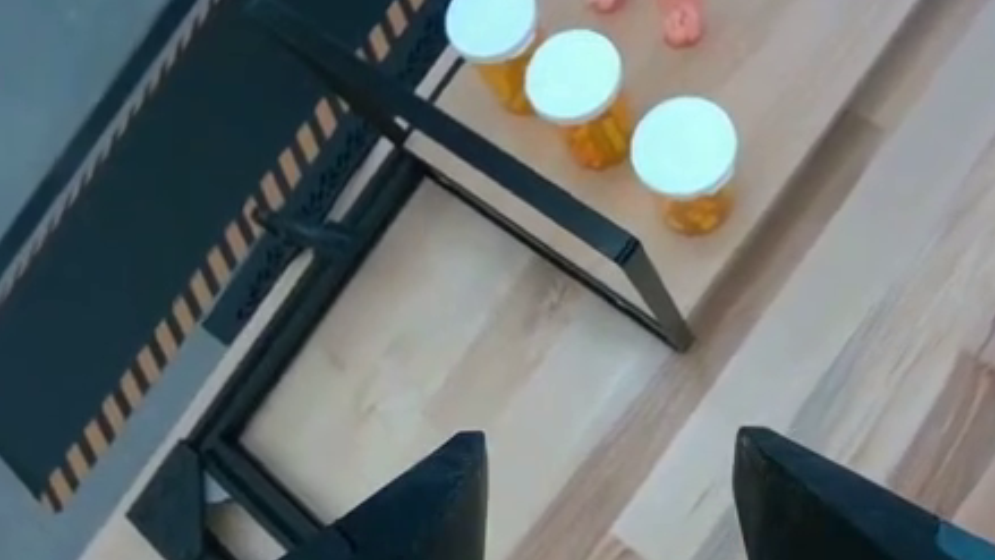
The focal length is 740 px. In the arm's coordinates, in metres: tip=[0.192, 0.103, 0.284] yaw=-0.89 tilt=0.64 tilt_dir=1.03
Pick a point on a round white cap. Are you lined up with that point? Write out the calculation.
Round white cap: pixel (683, 143)
Where the gripper would land if lowered vertically: (702, 504)
Gap right in the image ≈ 0.006 m (as if seen from straight overhead; perspective puts the point's pixel left of the landing spot)
Gap up in the image ≈ 0.148 m
Image right, in the arm's axes = (cos(yaw), sin(yaw)) = (cos(-0.89), sin(-0.89)) = (0.629, -0.777)
Image up, in the arm's axes = (-sin(yaw), cos(yaw)) = (0.777, 0.629)
Move = gap right × image right + gap up × image up = 0.006 × (0.629, -0.777) + 0.148 × (0.777, 0.629) = (0.119, 0.088) m
Goal = tip + move = (0.192, 0.103) + (0.119, 0.088) = (0.311, 0.191) m
Distance to move = √(0.119² + 0.088²) = 0.148 m
Lined up (within 0.02 m)? 0.148 ≥ 0.02, so no
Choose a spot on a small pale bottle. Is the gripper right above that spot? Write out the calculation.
Small pale bottle: pixel (572, 78)
Where the gripper would land if lowered vertically: (702, 504)
Gap right in the image ≈ -0.043 m
Gap up in the image ≈ 0.188 m
Image right, in the arm's axes = (cos(yaw), sin(yaw)) = (cos(-0.89), sin(-0.89)) = (0.629, -0.777)
Image up, in the arm's axes = (-sin(yaw), cos(yaw)) = (0.777, 0.629)
Move = gap right × image right + gap up × image up = -0.043 × (0.629, -0.777) + 0.188 × (0.777, 0.629) = (0.119, 0.152) m
Goal = tip + move = (0.192, 0.103) + (0.119, 0.152) = (0.311, 0.255) m
Distance to move = √(0.119² + 0.152²) = 0.193 m
Lined up (within 0.02 m)? 0.193 ≥ 0.02, so no
